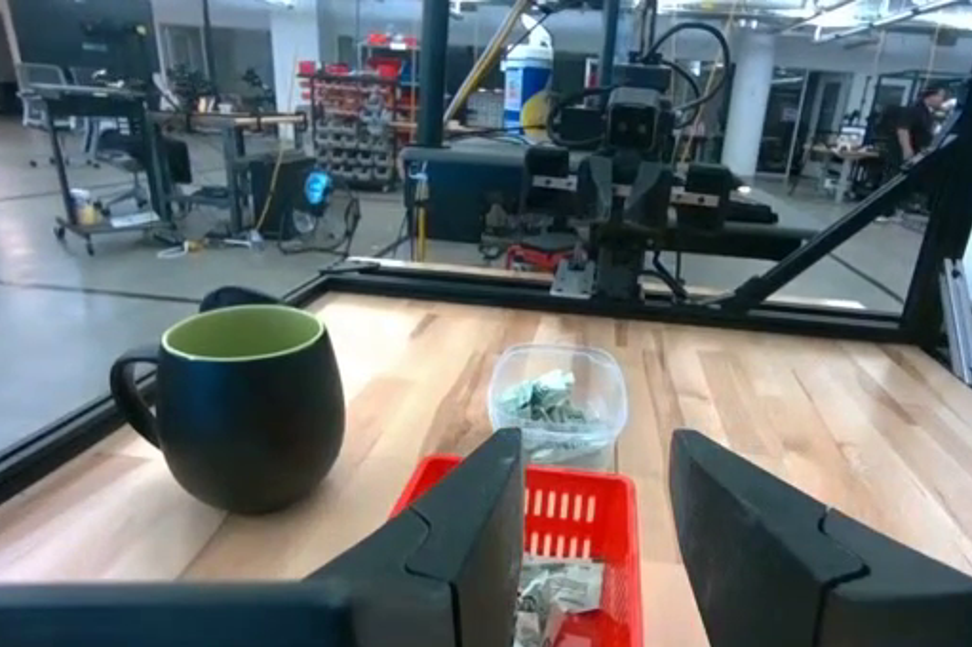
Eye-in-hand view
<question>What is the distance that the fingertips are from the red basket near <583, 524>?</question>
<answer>0.20m.</answer>
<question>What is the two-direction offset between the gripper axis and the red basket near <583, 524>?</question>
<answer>Right 0.01m and down 0.13m.</answer>
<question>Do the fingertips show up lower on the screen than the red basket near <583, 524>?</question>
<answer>No.</answer>
